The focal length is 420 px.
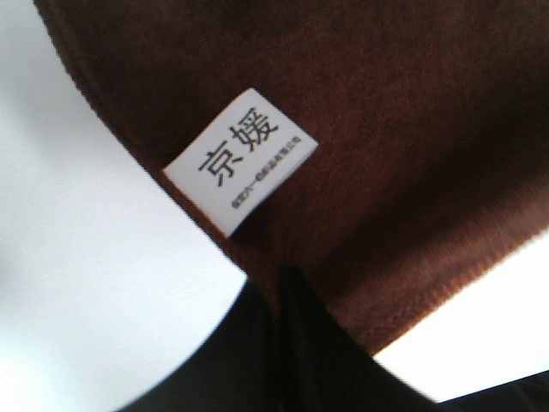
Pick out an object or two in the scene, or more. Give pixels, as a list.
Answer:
- small white label (239,160)

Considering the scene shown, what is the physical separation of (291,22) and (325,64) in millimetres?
16

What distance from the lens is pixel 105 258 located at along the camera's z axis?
0.558ft

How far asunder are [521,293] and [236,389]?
0.619 ft

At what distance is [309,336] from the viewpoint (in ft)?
0.269

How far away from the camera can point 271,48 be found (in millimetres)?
128

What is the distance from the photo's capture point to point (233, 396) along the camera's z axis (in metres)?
0.062

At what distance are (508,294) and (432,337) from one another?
0.138ft

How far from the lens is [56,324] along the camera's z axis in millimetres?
187

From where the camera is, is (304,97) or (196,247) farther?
(196,247)

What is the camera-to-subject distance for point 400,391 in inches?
2.53

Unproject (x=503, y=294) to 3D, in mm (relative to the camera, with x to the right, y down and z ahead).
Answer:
(110, 51, 204)

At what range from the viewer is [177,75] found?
12.9 centimetres

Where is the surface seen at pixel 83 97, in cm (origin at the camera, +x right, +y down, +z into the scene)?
(-6.0, -2.8, 13.5)

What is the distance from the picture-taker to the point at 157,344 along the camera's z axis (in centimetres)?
20.1

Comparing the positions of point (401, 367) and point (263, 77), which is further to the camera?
point (401, 367)

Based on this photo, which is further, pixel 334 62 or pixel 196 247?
pixel 196 247
